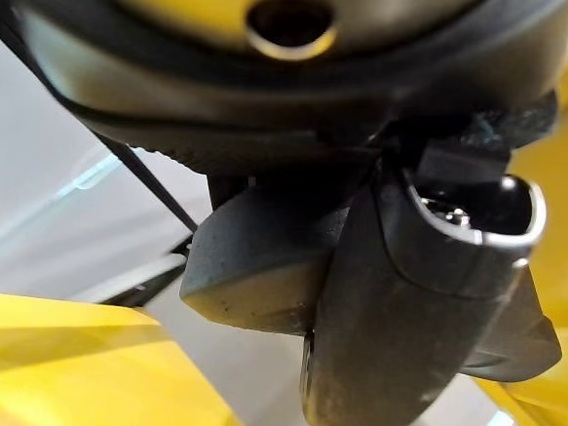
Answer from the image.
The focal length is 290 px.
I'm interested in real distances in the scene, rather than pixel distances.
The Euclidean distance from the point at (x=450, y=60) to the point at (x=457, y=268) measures 3.6 centimeters.
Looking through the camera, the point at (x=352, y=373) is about 7.0 centimeters away.
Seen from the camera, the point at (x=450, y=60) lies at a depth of 4.5 centimeters.
